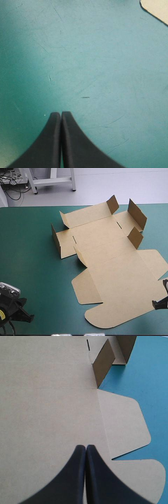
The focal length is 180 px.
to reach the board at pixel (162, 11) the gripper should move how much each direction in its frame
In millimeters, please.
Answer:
Right by 140 mm, up by 70 mm, forward by 161 mm.
